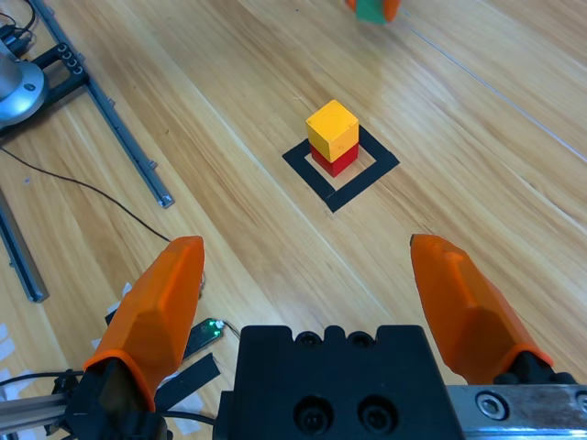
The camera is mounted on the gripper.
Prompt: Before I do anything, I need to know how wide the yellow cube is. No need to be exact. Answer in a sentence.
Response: The yellow cube is roughly 5 cm across.

